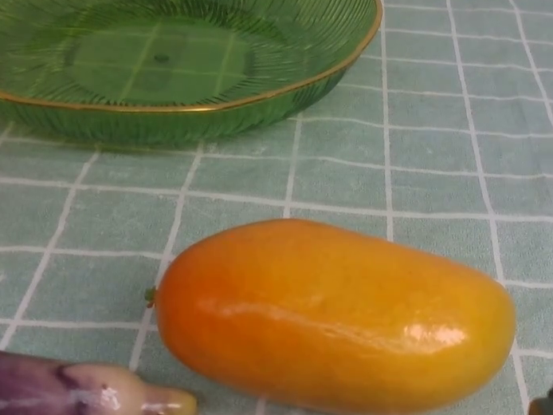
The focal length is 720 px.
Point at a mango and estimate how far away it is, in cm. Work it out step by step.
Location: (341, 324)
Edge pixels: (163, 276), (501, 367)
Size in the image = √((501 − 163)² + (367 − 276)²) = 350 px
Actual size ≈ 11.2 cm
Distance from the camera = focal length × actual size ÷ size in the image = 720 × 11.2 ÷ 350 = 23.0 cm
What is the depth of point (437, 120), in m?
0.399
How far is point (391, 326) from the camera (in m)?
0.212
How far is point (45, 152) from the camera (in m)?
0.347
